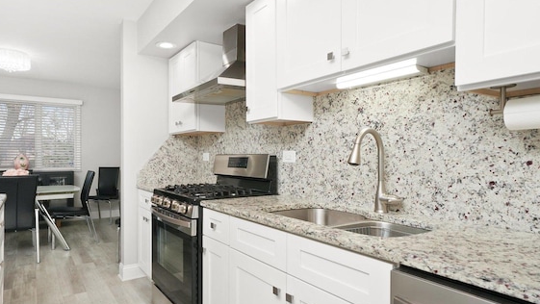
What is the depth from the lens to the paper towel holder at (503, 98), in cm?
116.0
